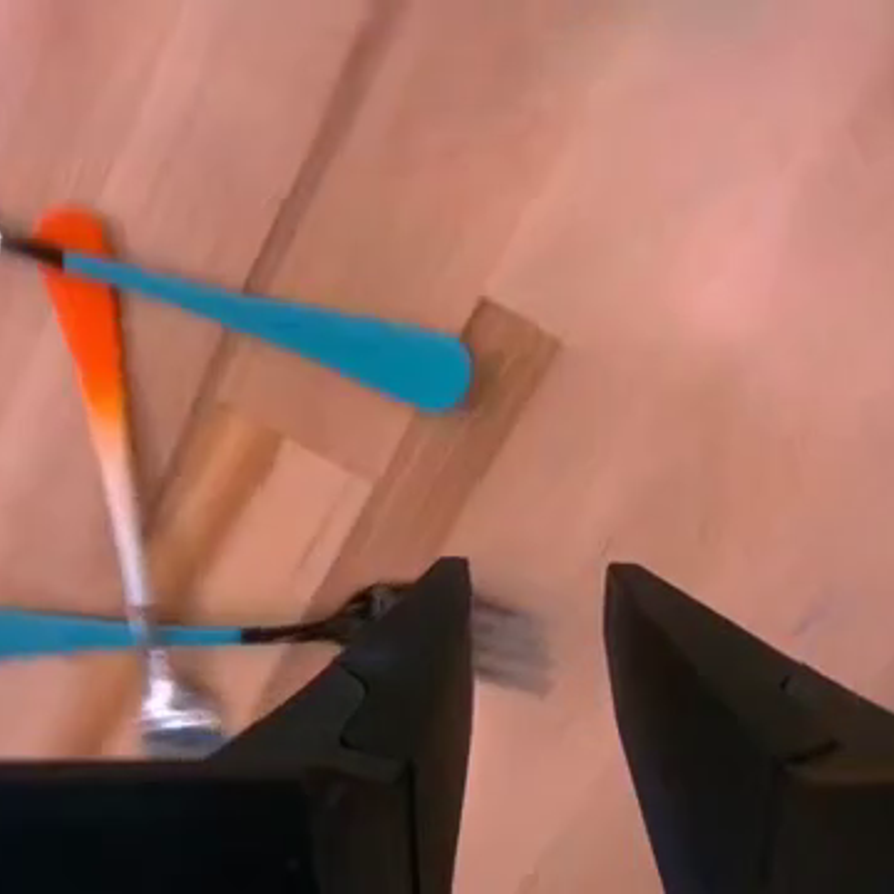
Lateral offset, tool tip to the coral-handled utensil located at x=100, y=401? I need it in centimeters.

9.8 left

